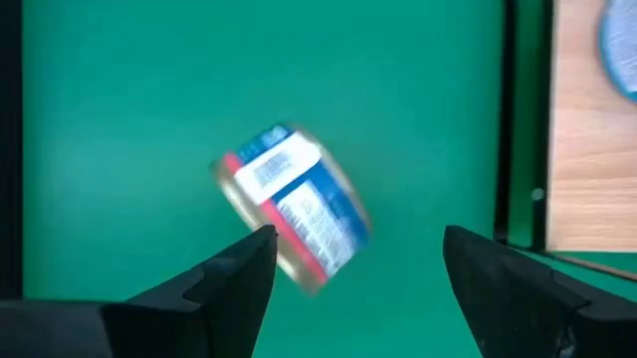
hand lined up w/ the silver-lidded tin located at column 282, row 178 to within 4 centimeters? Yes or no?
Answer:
yes
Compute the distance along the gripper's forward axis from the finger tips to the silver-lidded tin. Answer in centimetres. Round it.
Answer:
2 centimeters
